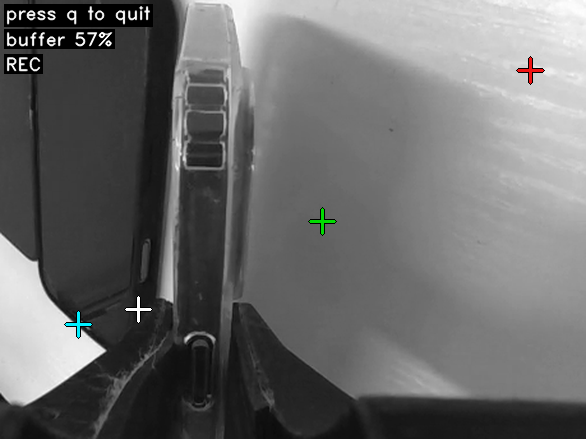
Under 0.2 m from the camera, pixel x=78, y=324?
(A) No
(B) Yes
(A)

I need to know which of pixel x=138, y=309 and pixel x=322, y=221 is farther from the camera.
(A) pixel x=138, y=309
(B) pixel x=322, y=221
(A)

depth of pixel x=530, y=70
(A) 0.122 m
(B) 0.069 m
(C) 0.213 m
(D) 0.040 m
(A)

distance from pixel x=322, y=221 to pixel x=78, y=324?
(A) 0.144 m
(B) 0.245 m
(A)

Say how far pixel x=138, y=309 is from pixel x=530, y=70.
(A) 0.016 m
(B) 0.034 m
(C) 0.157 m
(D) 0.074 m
(C)

